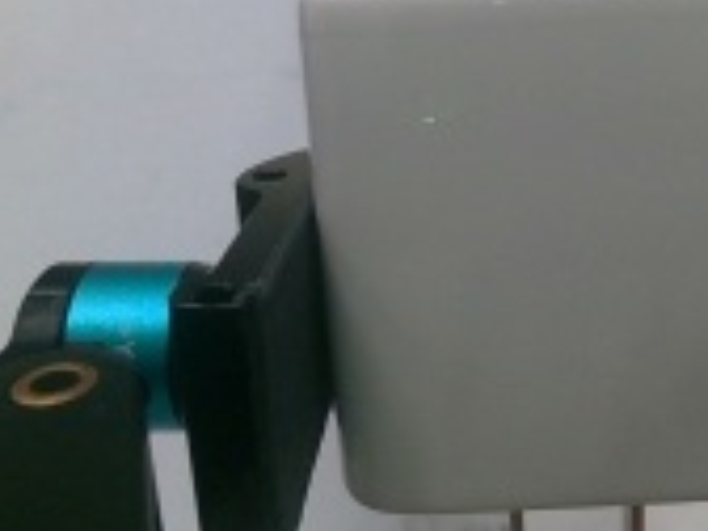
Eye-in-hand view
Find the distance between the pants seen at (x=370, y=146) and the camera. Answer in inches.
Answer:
no pants visible
How far is the charger seen at (x=566, y=229) from me, looking through this camera? Answer in inches.
Answer:
3
